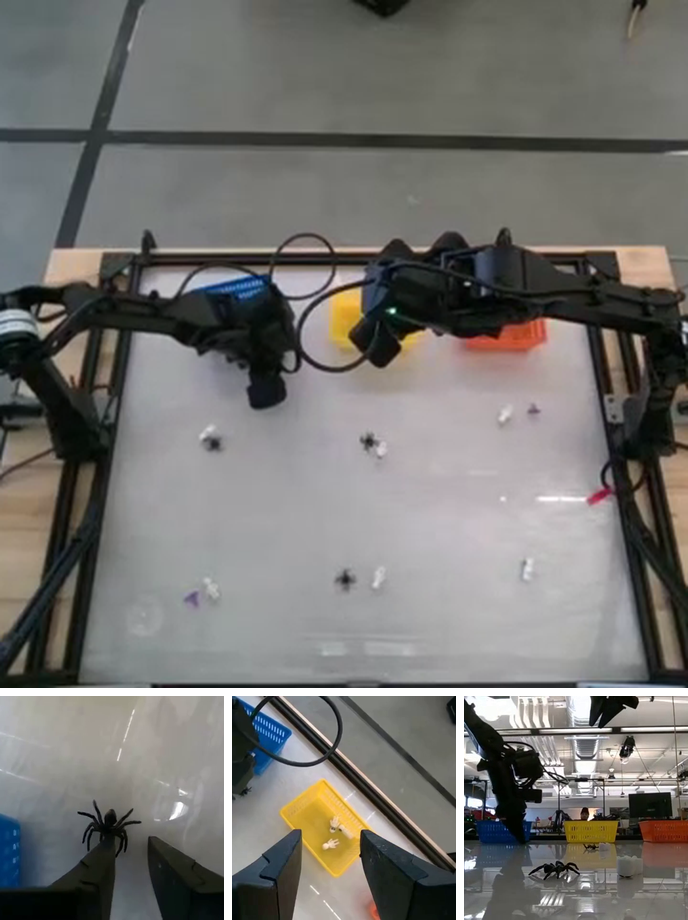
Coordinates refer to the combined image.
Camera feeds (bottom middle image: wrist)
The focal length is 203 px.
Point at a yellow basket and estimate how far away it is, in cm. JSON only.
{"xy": [327, 836], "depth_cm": 41.1}
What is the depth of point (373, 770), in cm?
156.3
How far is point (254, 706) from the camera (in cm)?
49.4
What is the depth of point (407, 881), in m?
0.06
